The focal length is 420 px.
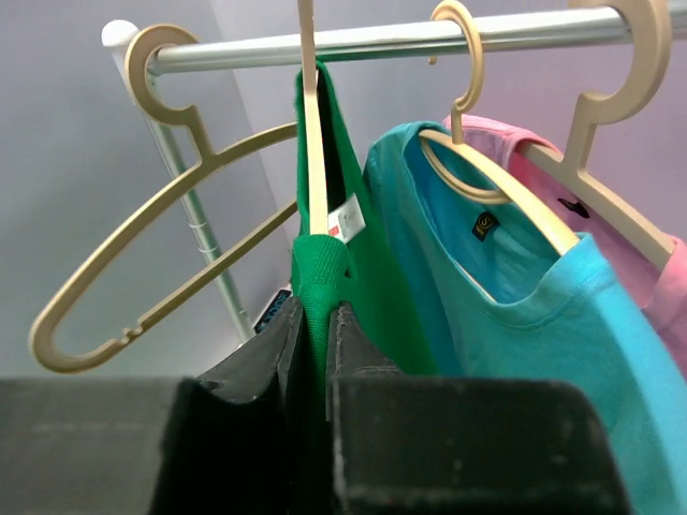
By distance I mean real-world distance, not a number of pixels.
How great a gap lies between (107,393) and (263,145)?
0.430 metres

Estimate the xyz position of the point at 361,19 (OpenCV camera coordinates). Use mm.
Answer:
(29, -275, 476)

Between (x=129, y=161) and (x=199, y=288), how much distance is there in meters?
0.177

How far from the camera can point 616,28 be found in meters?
0.215

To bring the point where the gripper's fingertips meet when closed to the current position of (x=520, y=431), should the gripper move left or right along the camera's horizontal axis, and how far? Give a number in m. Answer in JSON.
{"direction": "right", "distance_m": 0.020}

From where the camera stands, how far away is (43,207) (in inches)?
15.97

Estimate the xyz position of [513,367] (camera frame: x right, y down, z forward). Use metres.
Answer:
(0.128, 0.076, 0.301)

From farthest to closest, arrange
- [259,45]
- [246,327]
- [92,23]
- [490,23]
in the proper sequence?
[246,327] → [92,23] → [259,45] → [490,23]

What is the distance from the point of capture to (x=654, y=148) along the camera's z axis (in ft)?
1.453

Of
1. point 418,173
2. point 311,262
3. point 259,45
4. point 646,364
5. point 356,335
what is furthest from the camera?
point 418,173

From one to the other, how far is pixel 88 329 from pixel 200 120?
26.7 centimetres

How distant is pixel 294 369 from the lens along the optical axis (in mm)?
91

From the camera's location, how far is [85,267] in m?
0.335

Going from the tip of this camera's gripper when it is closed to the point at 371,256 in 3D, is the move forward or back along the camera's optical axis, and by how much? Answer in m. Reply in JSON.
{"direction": "forward", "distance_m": 0.081}

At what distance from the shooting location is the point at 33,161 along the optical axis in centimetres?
39.4

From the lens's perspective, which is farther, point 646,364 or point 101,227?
point 101,227

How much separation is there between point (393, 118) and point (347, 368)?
505 mm

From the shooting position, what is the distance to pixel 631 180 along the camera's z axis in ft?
1.552

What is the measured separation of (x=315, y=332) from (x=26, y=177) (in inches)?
15.76

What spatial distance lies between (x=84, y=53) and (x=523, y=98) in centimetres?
46.5

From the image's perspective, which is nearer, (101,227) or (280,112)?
(101,227)

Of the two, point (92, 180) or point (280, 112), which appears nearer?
point (92, 180)

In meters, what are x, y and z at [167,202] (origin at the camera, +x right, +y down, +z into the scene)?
(-0.149, -0.053, 0.374)

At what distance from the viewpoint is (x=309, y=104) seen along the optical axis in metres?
0.199

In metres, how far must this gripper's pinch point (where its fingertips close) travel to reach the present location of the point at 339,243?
0.024

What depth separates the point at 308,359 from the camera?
119mm

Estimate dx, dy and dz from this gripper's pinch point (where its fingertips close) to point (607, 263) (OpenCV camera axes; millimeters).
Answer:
(141, -16, 59)
